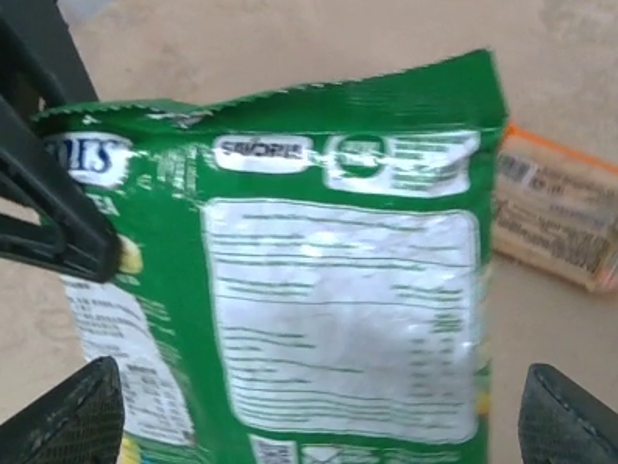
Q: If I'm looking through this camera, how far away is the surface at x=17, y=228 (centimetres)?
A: Close to 16.1 cm.
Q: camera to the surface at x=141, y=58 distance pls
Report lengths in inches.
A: Around 23.3 in.
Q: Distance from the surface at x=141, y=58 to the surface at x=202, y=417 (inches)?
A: 19.6 in or so.
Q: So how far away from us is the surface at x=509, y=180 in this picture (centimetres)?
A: Approximately 34.9 cm.
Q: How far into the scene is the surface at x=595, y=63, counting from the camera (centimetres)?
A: Around 39.9 cm.
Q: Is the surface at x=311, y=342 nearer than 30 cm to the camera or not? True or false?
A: True.
